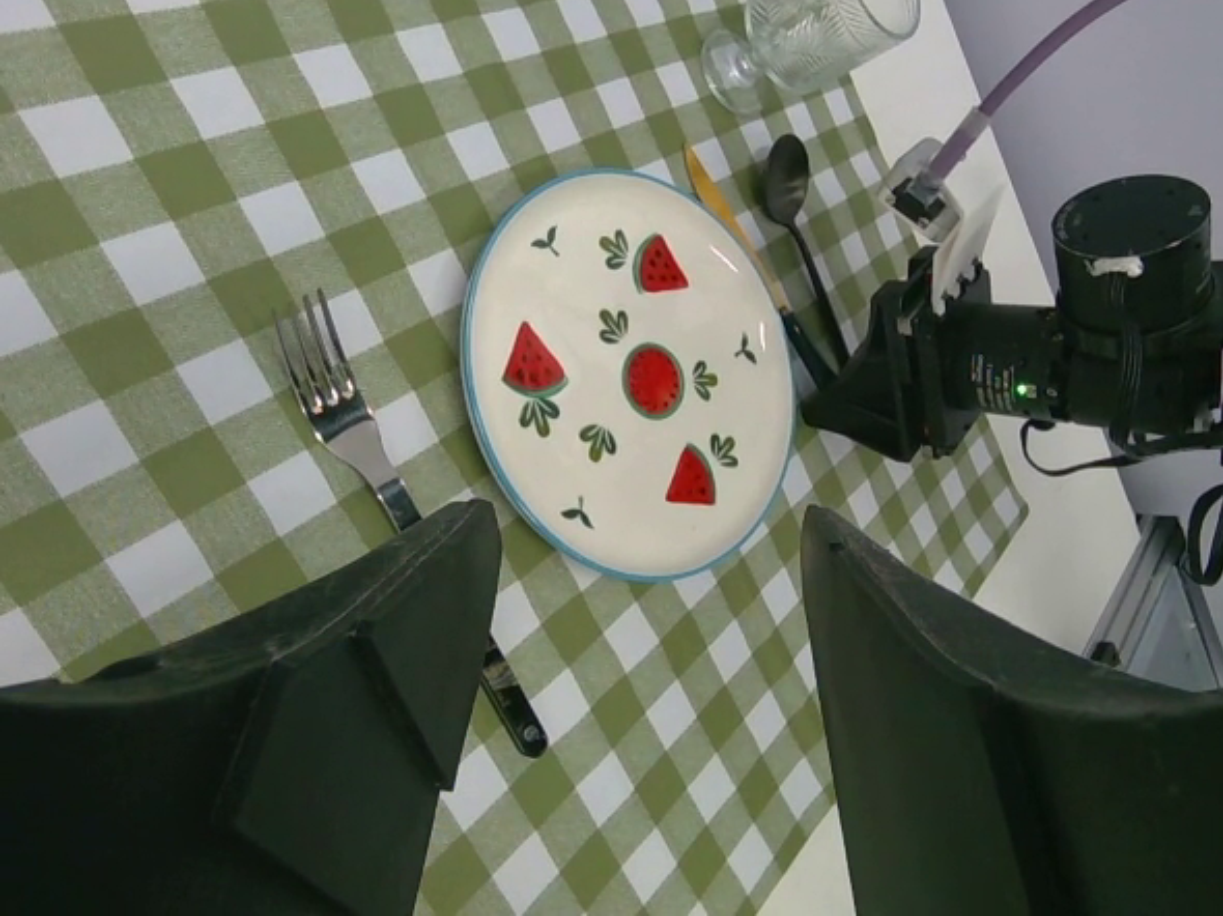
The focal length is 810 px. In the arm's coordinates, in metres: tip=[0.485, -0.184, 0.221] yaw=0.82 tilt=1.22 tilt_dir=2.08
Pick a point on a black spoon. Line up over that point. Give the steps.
Black spoon: pixel (790, 164)
Going straight down, the gripper lands at: (312, 554)
Offset right in the image ≈ 0.253 m
Offset up in the image ≈ 0.251 m
Image right, in the arm's axes = (cos(yaw), sin(yaw)) = (cos(0.82), sin(0.82)) = (0.682, 0.731)
Image up, in the arm's axes = (-sin(yaw), cos(yaw)) = (-0.731, 0.682)
Move = offset right × image right + offset up × image up = 0.253 × (0.682, 0.731) + 0.251 × (-0.731, 0.682) = (-0.011, 0.356) m
Goal = tip + move = (0.485, -0.184) + (-0.011, 0.356) = (0.474, 0.172) m
Distance to move = √((-0.011)² + 0.356²) = 0.356 m
Already lined up (within 0.02 m)? 0.356 ≥ 0.02, so no
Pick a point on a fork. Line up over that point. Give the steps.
Fork: pixel (324, 386)
Going straight down, the gripper lands at: (312, 554)
Offset right in the image ≈ -0.003 m
Offset up in the image ≈ 0.065 m
Image right, in the arm's axes = (cos(yaw), sin(yaw)) = (cos(0.82), sin(0.82)) = (0.682, 0.731)
Image up, in the arm's axes = (-sin(yaw), cos(yaw)) = (-0.731, 0.682)
Move = offset right × image right + offset up × image up = -0.003 × (0.682, 0.731) + 0.065 × (-0.731, 0.682) = (-0.050, 0.042) m
Goal = tip + move = (0.485, -0.184) + (-0.050, 0.042) = (0.435, -0.142) m
Distance to move = √((-0.050)² + 0.042²) = 0.065 m
Already lined up (within 0.02 m)? 0.065 ≥ 0.02, so no
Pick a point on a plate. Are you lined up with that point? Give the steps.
Plate: pixel (629, 376)
Going straight down, the gripper lands at: (312, 554)
Offset right in the image ≈ 0.142 m
Offset up in the image ≈ 0.096 m
Image right, in the arm's axes = (cos(yaw), sin(yaw)) = (cos(0.82), sin(0.82)) = (0.682, 0.731)
Image up, in the arm's axes = (-sin(yaw), cos(yaw)) = (-0.731, 0.682)
Move = offset right × image right + offset up × image up = 0.142 × (0.682, 0.731) + 0.096 × (-0.731, 0.682) = (0.027, 0.169) m
Goal = tip + move = (0.485, -0.184) + (0.027, 0.169) = (0.512, -0.015) m
Distance to move = √(0.027² + 0.169²) = 0.171 m
Lined up (within 0.02 m)? 0.171 ≥ 0.02, so no
